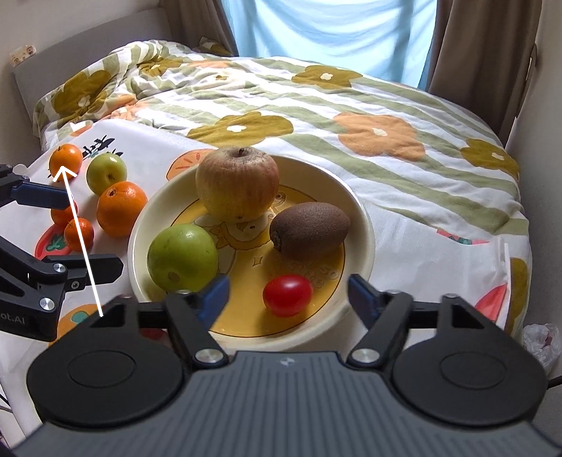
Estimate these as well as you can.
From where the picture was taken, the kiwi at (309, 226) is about 19.7 centimeters away.
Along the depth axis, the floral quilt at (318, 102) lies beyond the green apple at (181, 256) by 64.7 centimeters.
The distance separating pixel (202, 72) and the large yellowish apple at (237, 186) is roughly 107.6 centimeters.
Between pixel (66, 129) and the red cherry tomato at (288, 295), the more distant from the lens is pixel (66, 129).
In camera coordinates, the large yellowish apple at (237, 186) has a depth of 20.2 centimeters.
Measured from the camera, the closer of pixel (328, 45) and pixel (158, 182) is pixel (158, 182).
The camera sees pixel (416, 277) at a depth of 20.9 centimeters.
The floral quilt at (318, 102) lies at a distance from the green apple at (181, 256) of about 80.3 centimeters.
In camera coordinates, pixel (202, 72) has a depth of 99.6 centimeters.
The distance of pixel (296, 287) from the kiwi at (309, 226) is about 4.9 centimeters.
